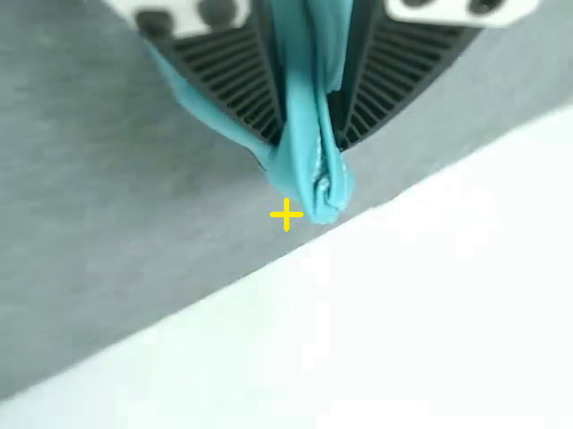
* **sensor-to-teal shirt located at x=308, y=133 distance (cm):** 12.0
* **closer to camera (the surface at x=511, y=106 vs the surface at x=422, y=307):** surface at x=422, y=307
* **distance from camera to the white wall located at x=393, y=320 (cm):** 41.3
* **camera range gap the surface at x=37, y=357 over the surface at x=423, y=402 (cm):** 9.4
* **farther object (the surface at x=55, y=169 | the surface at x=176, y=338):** surface at x=176, y=338
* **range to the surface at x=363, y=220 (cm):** 51.4
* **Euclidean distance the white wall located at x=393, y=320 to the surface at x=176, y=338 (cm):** 24.7
